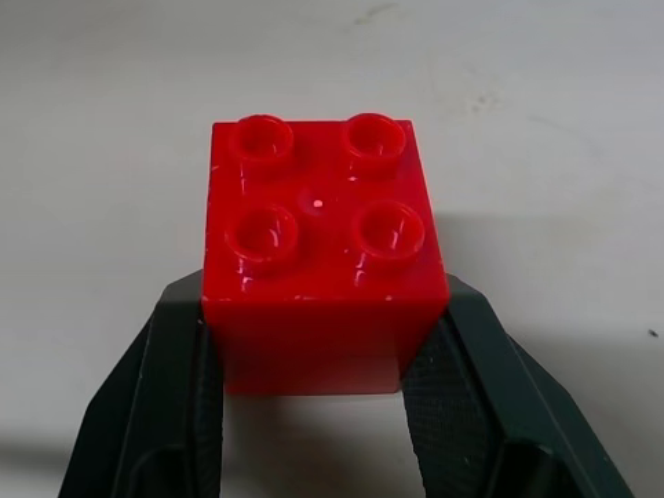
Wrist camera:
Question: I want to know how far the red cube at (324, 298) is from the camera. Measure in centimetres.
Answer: 7cm.

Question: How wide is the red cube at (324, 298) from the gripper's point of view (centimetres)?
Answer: Maybe 3cm.

